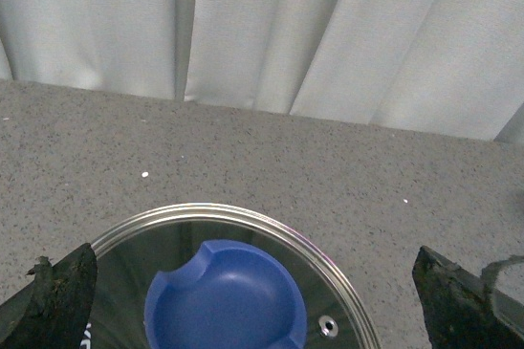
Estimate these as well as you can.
Tell me the sideways offset of the knob relative to the end effector.
Answer:
Left by 0.5 cm.
How far forward until the jaws are level with the knob?
Answer:
Roughly 2.0 cm.
